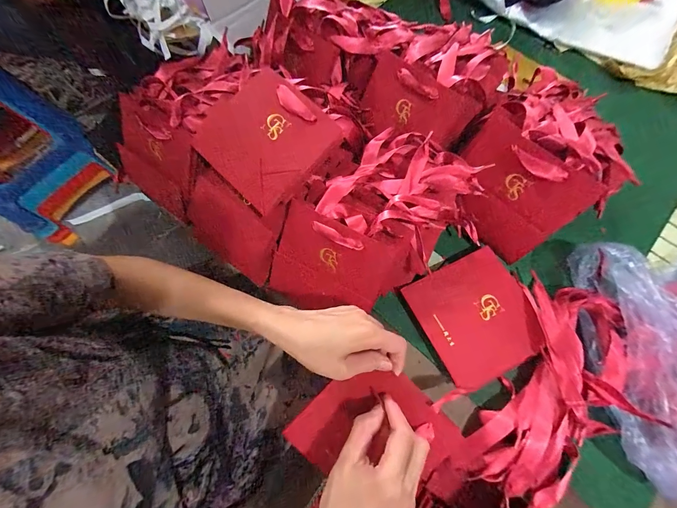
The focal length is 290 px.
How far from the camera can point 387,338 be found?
28.7 cm

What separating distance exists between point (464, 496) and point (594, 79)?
2.534 feet

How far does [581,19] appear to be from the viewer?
1.714 feet

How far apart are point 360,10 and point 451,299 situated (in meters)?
0.43

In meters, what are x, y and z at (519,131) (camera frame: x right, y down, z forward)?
(0.211, -0.143, 0.337)

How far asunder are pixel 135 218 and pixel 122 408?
3.068 ft

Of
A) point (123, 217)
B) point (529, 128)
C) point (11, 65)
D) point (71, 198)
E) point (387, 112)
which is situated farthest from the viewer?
point (123, 217)

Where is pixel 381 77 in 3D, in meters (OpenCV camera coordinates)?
(0.062, -0.251, 0.411)

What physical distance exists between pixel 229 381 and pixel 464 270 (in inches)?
15.95

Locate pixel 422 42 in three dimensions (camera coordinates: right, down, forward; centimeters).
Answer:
(11.3, -28.4, 38.8)

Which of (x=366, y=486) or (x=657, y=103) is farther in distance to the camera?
(x=657, y=103)

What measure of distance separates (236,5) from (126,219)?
2.881 ft

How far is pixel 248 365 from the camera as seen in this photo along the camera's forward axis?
504 millimetres

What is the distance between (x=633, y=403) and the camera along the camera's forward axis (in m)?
0.29

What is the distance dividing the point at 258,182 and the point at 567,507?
509 millimetres

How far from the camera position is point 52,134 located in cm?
76.0

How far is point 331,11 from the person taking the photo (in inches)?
15.55

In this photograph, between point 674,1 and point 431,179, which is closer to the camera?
point 431,179

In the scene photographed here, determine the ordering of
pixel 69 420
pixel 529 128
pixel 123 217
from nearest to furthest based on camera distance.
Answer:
pixel 69 420 < pixel 529 128 < pixel 123 217

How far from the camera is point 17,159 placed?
2.518 ft

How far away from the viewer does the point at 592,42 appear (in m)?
0.53

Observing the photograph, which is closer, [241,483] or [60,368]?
[60,368]

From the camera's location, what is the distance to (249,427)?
437 mm
